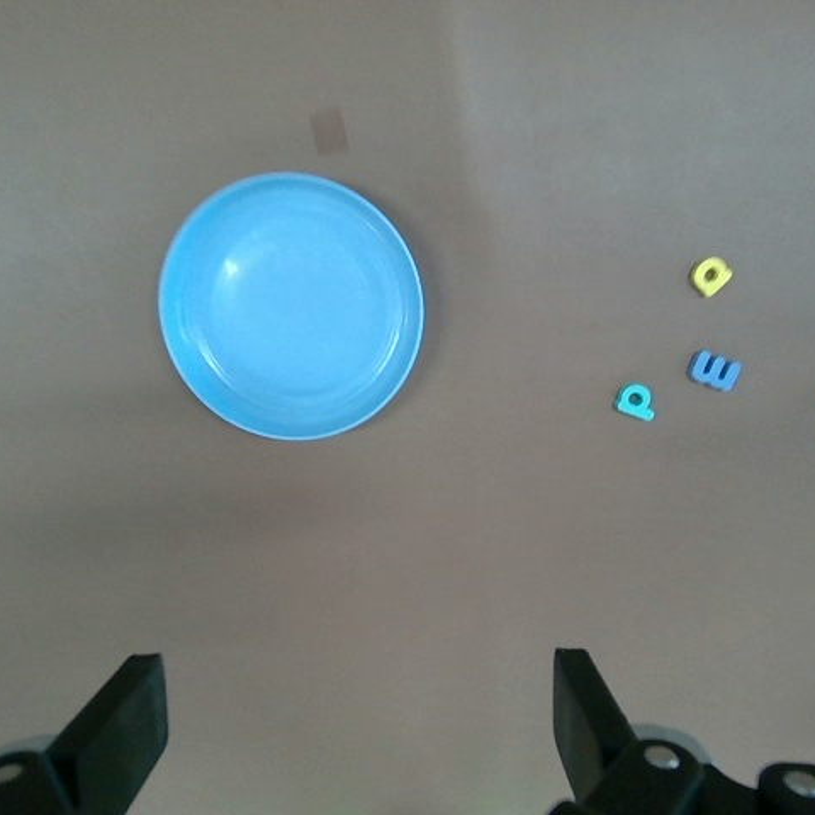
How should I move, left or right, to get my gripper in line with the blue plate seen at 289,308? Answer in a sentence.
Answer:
The blue plate seen at 289,308 lies to the gripper's left.
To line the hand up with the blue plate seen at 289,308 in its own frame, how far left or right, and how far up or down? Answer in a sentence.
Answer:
The in-plane displacement from the gripper axis to the blue plate seen at 289,308 amounts to 79 millimeters left and 114 millimeters up.
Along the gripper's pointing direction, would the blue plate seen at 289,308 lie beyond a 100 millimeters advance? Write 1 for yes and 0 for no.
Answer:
1
